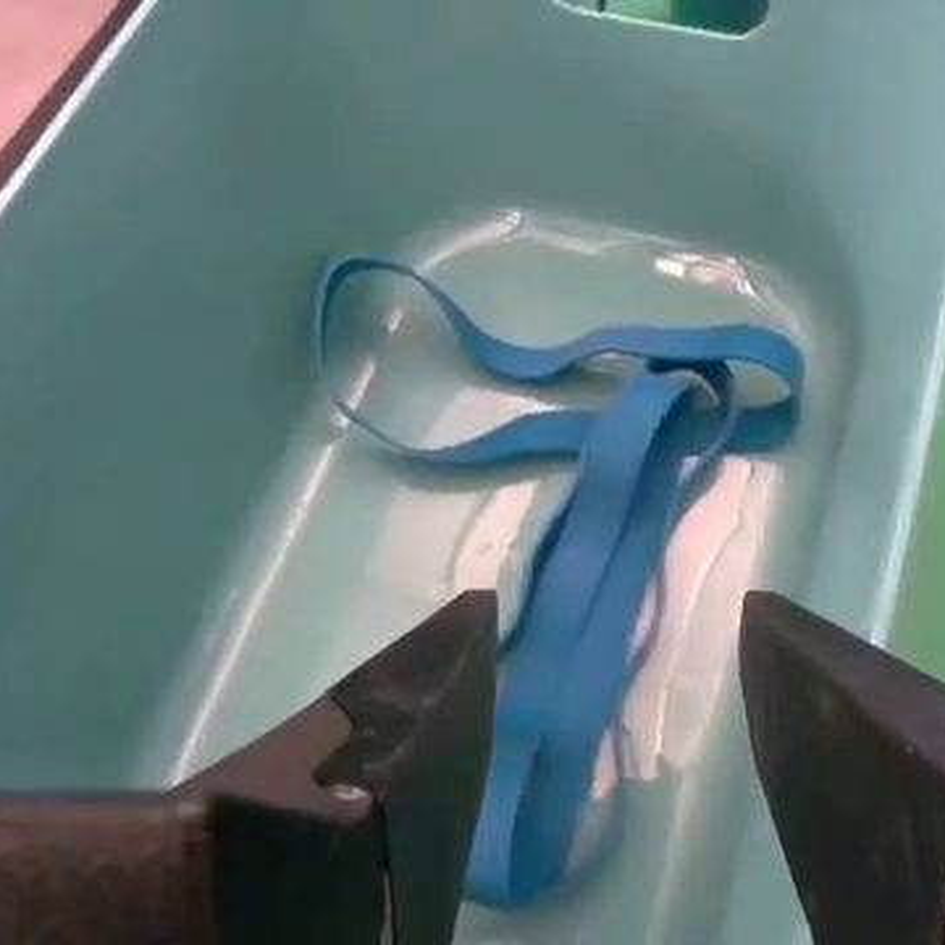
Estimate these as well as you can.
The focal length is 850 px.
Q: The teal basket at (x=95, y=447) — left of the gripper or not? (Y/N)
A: Y
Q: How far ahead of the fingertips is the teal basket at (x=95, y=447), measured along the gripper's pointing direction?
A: 8.9 cm
